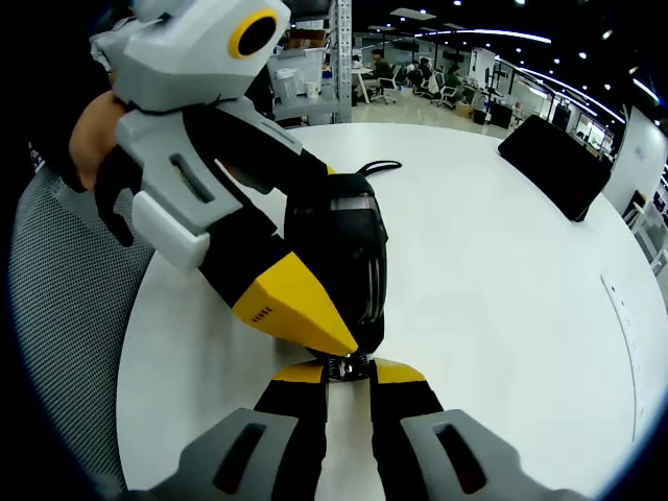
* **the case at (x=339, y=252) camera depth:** 0.083 metres
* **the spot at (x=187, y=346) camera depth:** 0.127 metres
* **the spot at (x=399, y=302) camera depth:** 0.150 metres
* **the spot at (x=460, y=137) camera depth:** 0.385 metres
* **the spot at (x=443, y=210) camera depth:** 0.215 metres
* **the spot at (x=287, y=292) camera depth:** 0.068 metres
